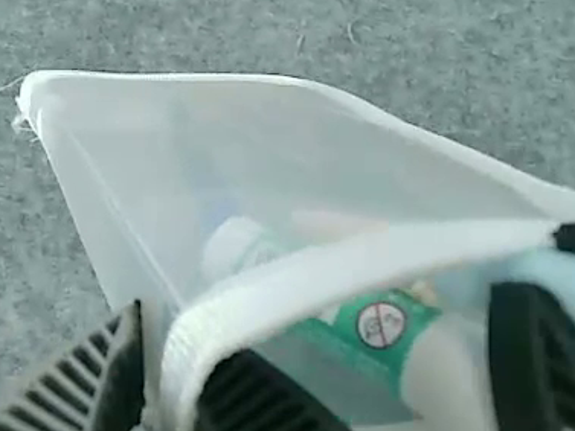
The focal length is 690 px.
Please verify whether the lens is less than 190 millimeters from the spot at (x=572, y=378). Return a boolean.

true

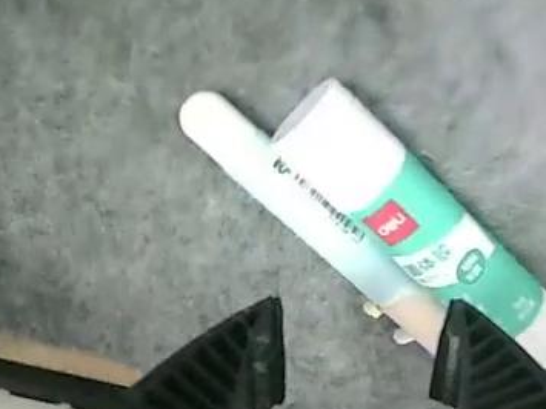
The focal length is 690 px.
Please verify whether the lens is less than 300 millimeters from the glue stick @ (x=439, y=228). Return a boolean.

true

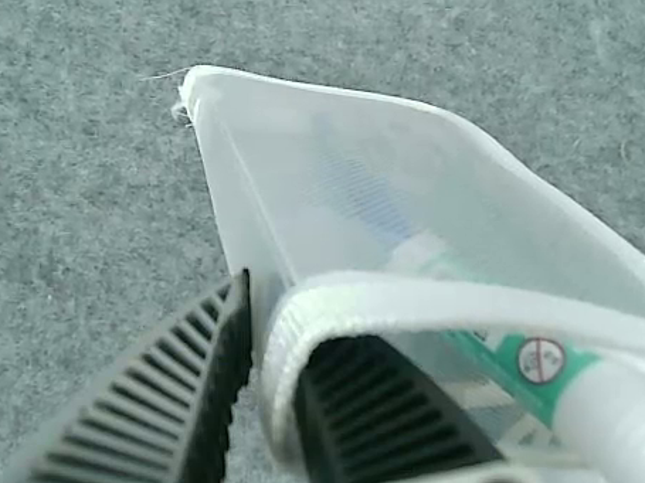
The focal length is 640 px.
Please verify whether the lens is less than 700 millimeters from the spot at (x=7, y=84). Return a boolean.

true

